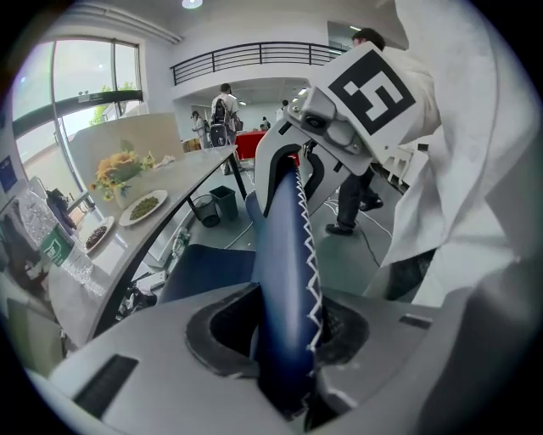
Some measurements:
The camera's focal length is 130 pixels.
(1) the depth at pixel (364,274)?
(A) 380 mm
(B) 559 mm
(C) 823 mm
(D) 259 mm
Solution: C
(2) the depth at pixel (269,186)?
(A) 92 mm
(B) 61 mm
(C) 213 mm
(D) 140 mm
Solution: D
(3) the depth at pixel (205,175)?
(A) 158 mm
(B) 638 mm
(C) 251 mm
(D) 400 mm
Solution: D
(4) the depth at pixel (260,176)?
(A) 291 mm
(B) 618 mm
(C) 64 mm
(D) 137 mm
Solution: D
